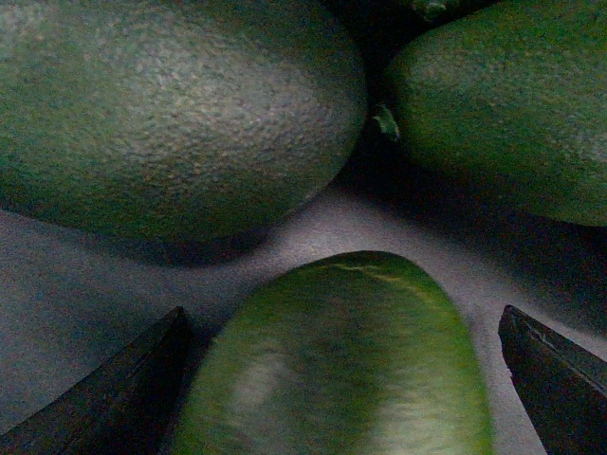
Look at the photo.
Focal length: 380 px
[request] For the avocado at (x=332, y=352), what's the left/right correction for the gripper? [mm] No need to be exact. Don't use digits.
[reply] Left three millimetres.
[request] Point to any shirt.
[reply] Can't see any shirt.
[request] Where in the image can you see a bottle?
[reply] Not in the image.
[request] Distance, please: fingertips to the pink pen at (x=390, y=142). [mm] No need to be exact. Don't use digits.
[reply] Pink pen not visible.
